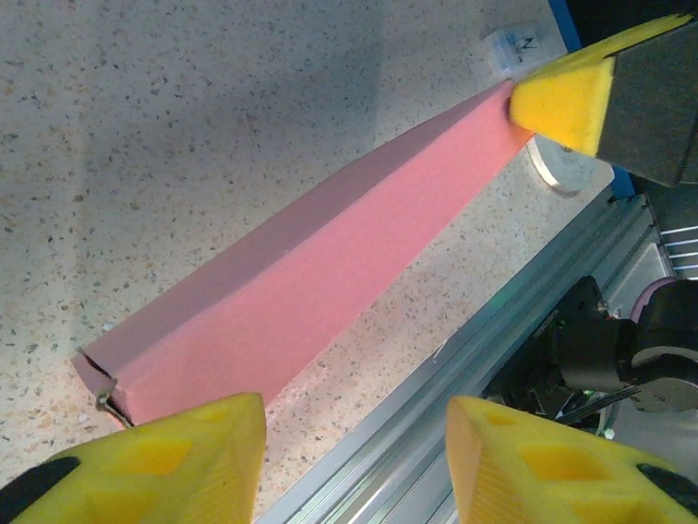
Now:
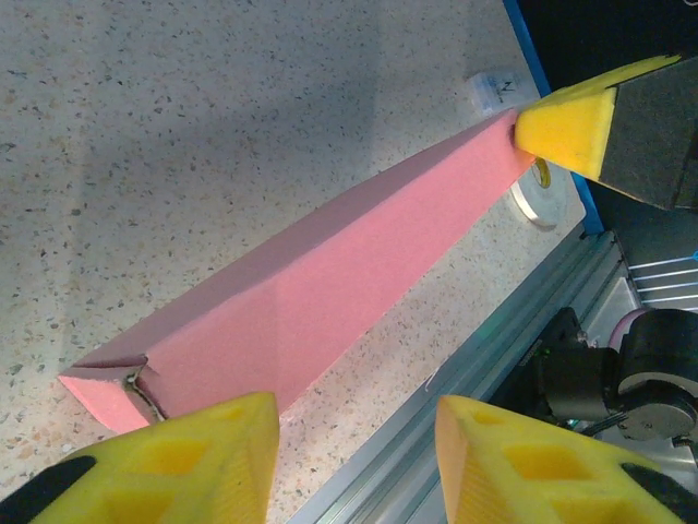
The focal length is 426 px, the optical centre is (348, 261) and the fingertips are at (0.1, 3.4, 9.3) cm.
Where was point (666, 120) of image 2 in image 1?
[671, 90]
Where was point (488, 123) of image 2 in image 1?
[483, 97]
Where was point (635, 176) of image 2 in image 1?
[635, 152]
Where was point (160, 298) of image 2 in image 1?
[164, 278]
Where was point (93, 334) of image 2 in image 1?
[101, 314]
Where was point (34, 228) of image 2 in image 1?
[40, 216]
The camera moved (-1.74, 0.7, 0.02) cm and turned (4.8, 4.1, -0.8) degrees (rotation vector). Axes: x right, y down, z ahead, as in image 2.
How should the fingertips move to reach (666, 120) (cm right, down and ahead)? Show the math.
In image 1: (671, 90)
Lens distortion: small
Corrected for the turn = (671, 90) rotated by (-4.8, -4.1, 0.8) degrees = (619, 141)
Shift in x = 619 − 666 = -47 px
Pixels from centre = 619 − 348 = 271 px
Depth = (focal length × move right − pixels from centre × move ahead) / shift = (426 × (-1.74) − 271 × 0.02) / (-47) = (-741.24 − 5.42) / (-47) = -746.66 / (-47) = 15.9 cm
Right of the camera = (x − centre x) × depth / focal length = (666 − 348) × 15.9 / 426 = 11.9 cm
Down from the camera = (y − centre y) × depth / focal length = (120 − 261) × 15.9 / 426 = -5.3 cm
From the fingertips = (right, down, depth) − fingertips = (11.9, -5.3, 15.9) − (0.1, 3.4, 9.3) = (11.8, -8.7, 6.6) cm
If I closed now, would that point be between the fingertips? no
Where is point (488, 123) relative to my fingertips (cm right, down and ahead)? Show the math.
In image 1: (483, 97)
Lens distortion: small
Corrected for the turn = (483, 97) rotated by (-4.8, -4.1, 0.8) degrees = (449, 141)
Shift in x = 449 − 488 = -39 px
Pixels from centre = 449 − 348 = 101 px
Depth = (focal length × move right − pixels from centre × move ahead) / shift = (426 × (-1.74) − 101 × 0.02) / (-39) = (-741.24 − 2.02) / (-39) = -743.26 / (-39) = 19.1 cm
Right of the camera = (x − centre x) × depth / focal length = (488 − 348) × 19.1 / 426 = 6.3 cm
Down from the camera = (y − centre y) × depth / focal length = (123 − 261) × 19.1 / 426 = -6.2 cm
From the fingertips = (right, down, depth) − fingertips = (6.3, -6.2, 19.1) − (0.1, 3.4, 9.3) = (6.2, -9.6, 9.8) cm
If I closed now, would that point be between the fingertips? no
